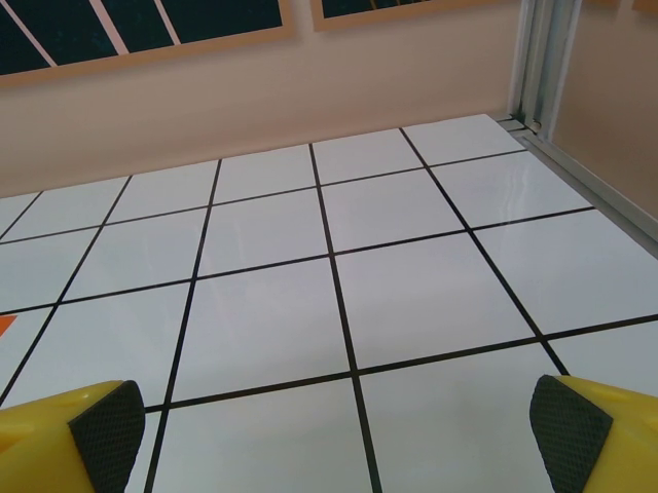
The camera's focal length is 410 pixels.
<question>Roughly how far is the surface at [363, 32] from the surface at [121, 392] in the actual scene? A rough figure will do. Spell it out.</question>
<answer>Four hundred twenty-five millimetres.</answer>
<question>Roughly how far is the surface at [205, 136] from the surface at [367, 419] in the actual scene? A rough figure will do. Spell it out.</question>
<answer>Three hundred seventy millimetres.</answer>
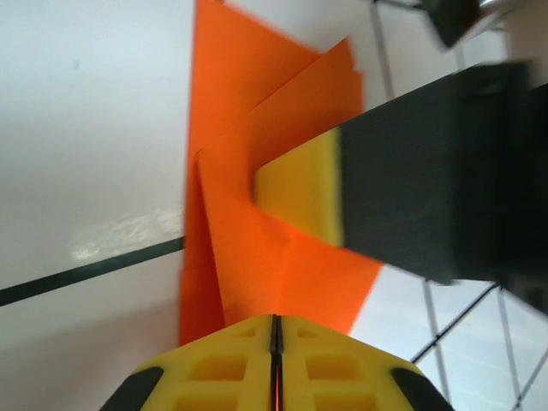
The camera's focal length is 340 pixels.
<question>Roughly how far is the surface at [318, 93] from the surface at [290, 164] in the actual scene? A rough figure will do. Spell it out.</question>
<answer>Sixty millimetres.</answer>
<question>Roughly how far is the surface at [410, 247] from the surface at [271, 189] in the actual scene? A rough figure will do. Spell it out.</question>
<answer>Forty-nine millimetres.</answer>
